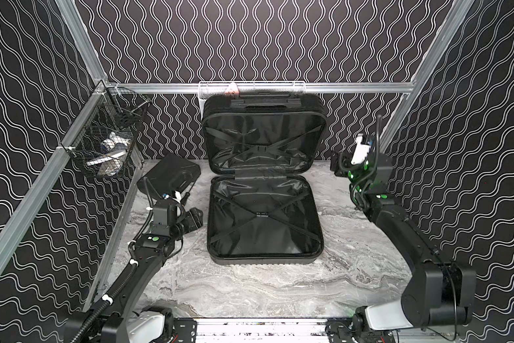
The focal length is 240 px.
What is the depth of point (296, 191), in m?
1.055
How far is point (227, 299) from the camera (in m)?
0.824
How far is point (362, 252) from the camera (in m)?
0.931
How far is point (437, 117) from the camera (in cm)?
84.8
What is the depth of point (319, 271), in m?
0.886
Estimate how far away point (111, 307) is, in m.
0.434
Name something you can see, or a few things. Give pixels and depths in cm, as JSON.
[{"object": "black wire basket", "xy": [101, 143], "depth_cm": 85.5}, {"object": "silver items in basket", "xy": [110, 160], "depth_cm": 74.9}, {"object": "aluminium base rail", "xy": [293, 334], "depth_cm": 76.9}]
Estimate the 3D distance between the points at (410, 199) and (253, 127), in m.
0.687
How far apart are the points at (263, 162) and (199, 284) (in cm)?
54.7
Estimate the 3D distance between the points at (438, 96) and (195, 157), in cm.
101.8
